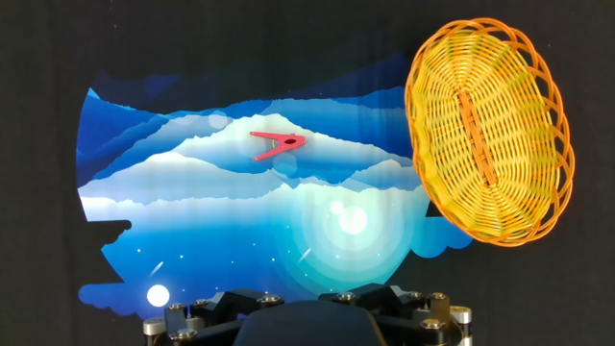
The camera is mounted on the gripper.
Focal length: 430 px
position of the clamp wrt camera, x forward, y right, z down, units cm?
(44.1, -3.3, -3.4)
